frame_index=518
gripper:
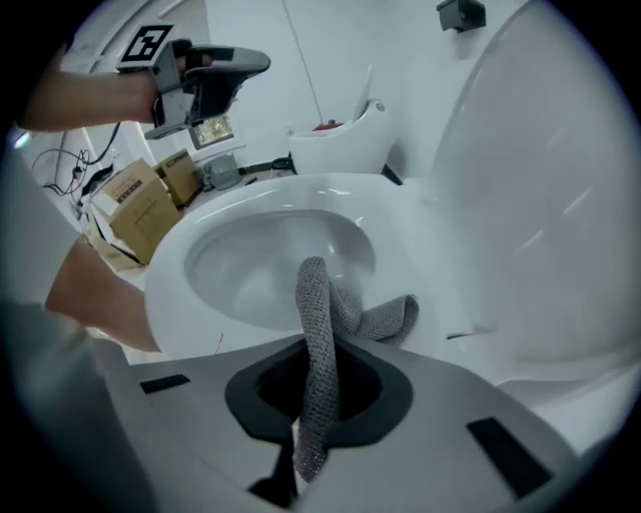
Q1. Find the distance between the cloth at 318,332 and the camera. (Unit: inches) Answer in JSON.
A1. {"answer_in": 3}

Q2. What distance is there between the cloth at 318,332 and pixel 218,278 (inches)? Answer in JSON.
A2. {"answer_in": 12}

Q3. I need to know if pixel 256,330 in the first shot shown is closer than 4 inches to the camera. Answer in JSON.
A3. {"answer": false}

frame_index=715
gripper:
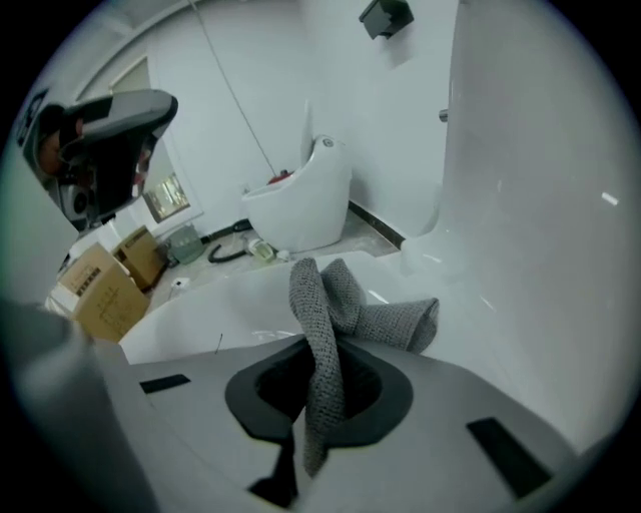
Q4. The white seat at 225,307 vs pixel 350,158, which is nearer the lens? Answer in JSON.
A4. {"answer": "white seat at 225,307"}

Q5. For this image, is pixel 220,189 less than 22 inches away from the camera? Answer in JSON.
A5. {"answer": false}

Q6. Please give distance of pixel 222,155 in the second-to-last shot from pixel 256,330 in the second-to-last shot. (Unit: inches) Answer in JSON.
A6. {"answer_in": 81}

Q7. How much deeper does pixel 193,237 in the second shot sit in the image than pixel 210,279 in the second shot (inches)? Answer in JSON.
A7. {"answer_in": 14}

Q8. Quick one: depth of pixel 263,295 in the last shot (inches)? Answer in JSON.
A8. {"answer_in": 6}

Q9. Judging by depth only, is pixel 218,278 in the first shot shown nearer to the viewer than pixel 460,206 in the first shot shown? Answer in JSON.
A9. {"answer": false}

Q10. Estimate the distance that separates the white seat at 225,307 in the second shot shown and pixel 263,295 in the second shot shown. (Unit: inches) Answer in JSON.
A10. {"answer_in": 2}

